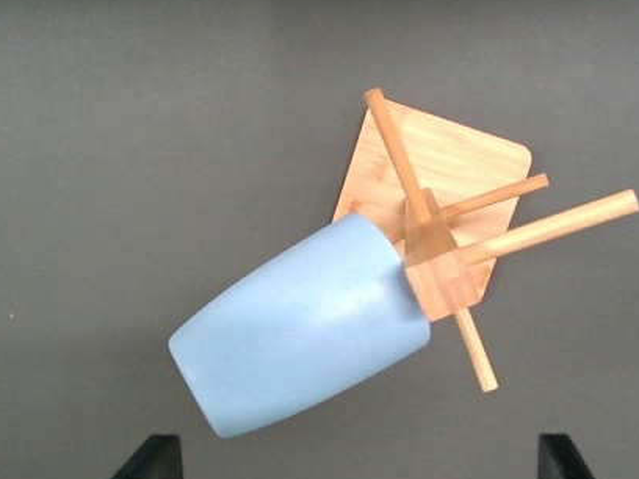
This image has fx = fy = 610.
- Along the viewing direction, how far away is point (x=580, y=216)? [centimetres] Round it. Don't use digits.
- twenty-five centimetres
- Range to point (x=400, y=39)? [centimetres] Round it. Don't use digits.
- fifty-six centimetres
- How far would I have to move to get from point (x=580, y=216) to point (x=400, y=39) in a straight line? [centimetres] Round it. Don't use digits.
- thirty-six centimetres
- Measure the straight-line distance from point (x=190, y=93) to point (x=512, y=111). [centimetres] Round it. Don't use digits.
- thirty-one centimetres
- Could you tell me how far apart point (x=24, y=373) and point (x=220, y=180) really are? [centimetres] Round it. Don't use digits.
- twenty-nine centimetres
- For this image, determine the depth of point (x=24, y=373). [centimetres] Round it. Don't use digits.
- sixty-seven centimetres
